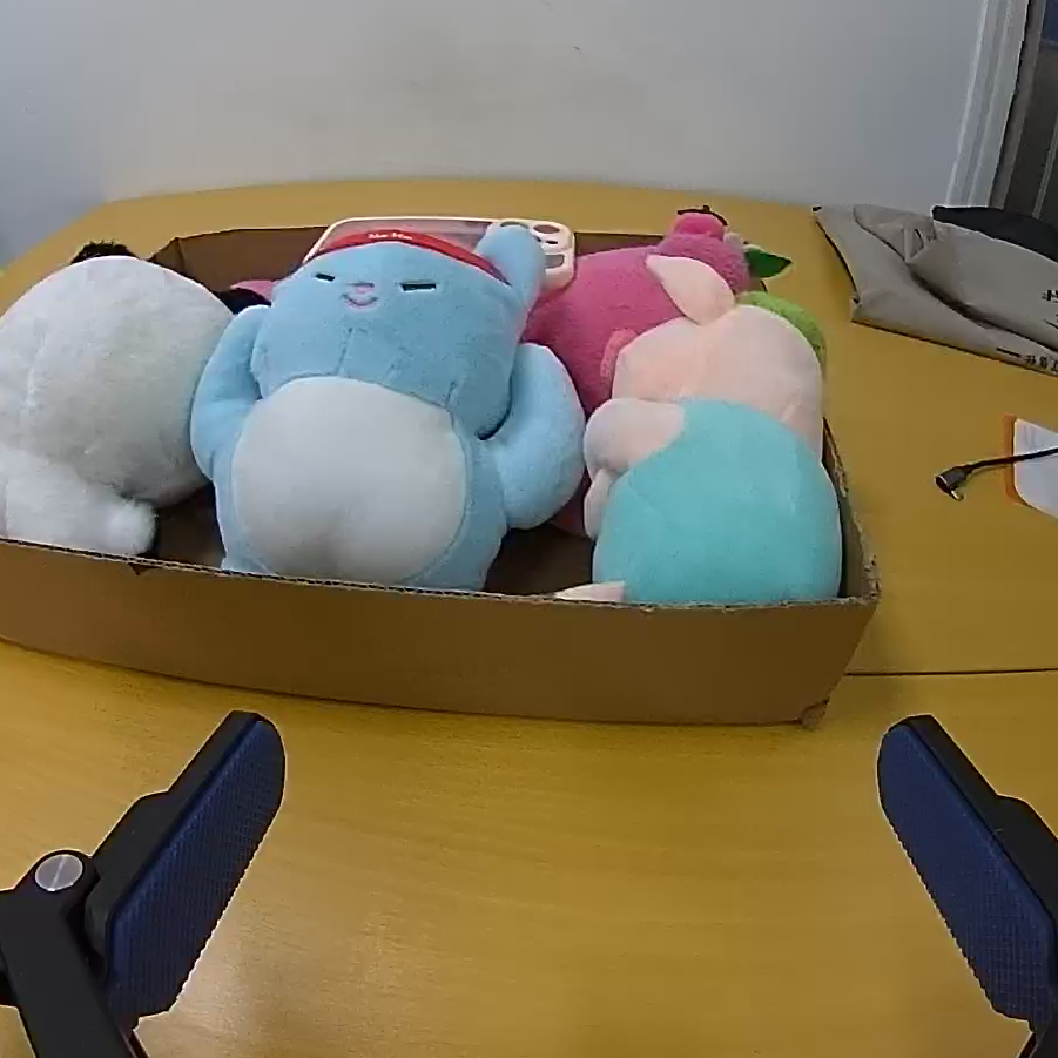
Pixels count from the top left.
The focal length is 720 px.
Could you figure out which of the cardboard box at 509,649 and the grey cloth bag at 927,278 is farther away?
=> The grey cloth bag
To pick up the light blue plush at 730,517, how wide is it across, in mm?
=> 85mm
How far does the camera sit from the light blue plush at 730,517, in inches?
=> 9.4in
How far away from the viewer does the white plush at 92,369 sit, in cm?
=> 25.2cm
